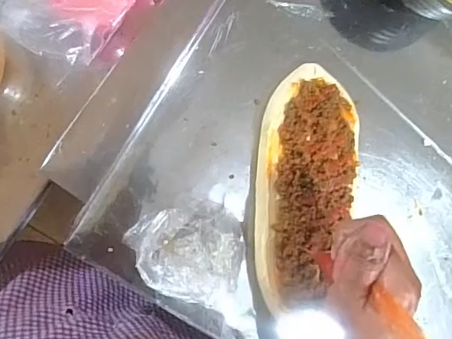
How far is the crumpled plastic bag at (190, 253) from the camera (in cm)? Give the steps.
Opposite edges: (123, 240), (244, 240)
True span ≈ 10.1 cm
Span in the image = 244 - 123 = 121 px
Focal length ≈ 460 px
Distance = focal length · true span / span in the image = 460 · 10.1 / 121 = 38.4 cm
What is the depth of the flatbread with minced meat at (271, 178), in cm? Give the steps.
Opposite edges: (305, 63), (276, 314)
True span ≈ 22.0 cm
Span in the image = √((305 - 276)² + (314 - 63)²) = 253 px
Distance = focal length · true span / span in the image = 460 · 22.0 / 253 = 40.0 cm
